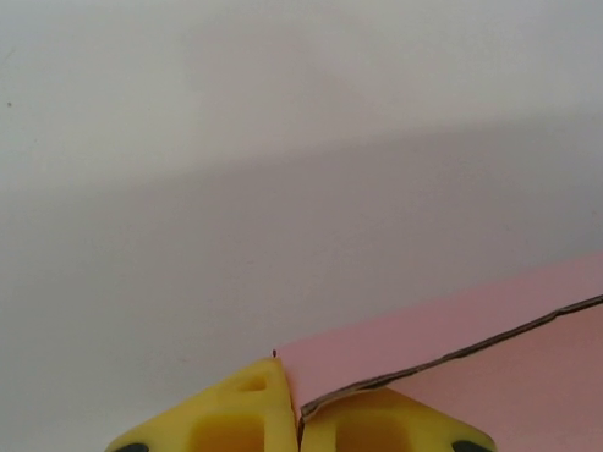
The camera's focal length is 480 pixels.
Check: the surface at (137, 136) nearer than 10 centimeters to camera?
nope
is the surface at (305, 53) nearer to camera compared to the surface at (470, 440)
nope
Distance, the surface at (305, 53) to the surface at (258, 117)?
4.8 centimeters
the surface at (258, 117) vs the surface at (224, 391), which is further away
the surface at (258, 117)
